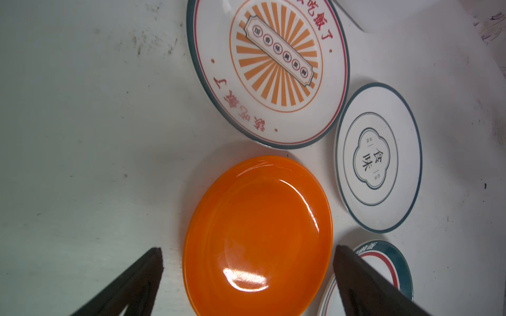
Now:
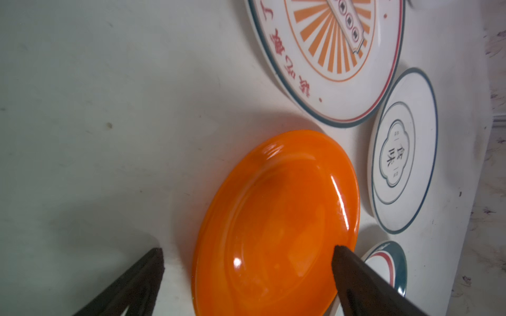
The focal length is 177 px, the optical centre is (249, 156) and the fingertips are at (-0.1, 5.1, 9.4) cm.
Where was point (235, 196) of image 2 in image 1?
[212, 211]
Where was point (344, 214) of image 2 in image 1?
[316, 220]
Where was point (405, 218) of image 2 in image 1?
[395, 218]
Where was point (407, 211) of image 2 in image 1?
[396, 210]
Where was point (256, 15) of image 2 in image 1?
[208, 90]
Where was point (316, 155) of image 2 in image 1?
[280, 174]
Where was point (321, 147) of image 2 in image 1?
[283, 167]
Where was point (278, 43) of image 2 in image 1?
[232, 99]
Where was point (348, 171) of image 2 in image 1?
[313, 185]
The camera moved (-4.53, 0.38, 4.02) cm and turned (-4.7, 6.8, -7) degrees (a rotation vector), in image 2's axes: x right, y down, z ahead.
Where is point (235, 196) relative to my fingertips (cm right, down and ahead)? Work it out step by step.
Match in image 1: (212, 211)
Lens distortion: small
Corrected for the turn = (212, 211) rotated by (4.7, -6.8, 7) degrees = (185, 191)
Shift in x = 185 - 235 = -50 px
Pixels from centre = 185 - 249 = -64 px
Depth = (focal length * move right - pixels from centre * move ahead) / shift = (177 * (-4.53) - (-64) * 4.02) / (-50) = (-801.81 - (-257.28)) / (-50) = -544.53 / (-50) = 10.9 cm
Right of the camera: about -0.9 cm
Down from the camera: about 2.3 cm
Offset = (right, down, depth) - fingertips = (-0.9, 2.3, 10.9) - (-0.1, 5.1, 9.4) = (-0.8, -2.8, 1.5) cm
Would closing now pinch that exact spot? no
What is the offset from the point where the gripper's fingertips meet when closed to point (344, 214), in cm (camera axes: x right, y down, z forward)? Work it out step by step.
Match in image 1: (316, 220)
Lens distortion: small
Corrected for the turn = (316, 220) rotated by (4.7, -6.8, 7) degrees = (285, 208)
Shift in x = 285 - 344 = -59 px
Pixels from centre = 285 - 249 = 36 px
Depth = (focal length * move right - pixels from centre * move ahead) / shift = (177 * (-4.53) - 36 * 4.02) / (-59) = (-801.81 - 144.72) / (-59) = -946.53 / (-59) = 16.0 cm
Right of the camera: about 8.6 cm
Down from the camera: about 5.0 cm
Offset = (right, down, depth) - fingertips = (8.6, 5.0, 16.0) - (-0.1, 5.1, 9.4) = (8.7, -0.1, 6.6) cm
Would closing now pinch that exact spot? no
